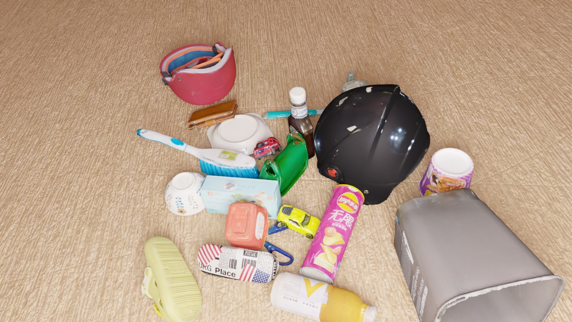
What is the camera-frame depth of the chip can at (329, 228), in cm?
83.5
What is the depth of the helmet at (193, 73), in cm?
119.6
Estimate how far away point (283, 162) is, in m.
0.912
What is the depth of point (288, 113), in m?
1.129
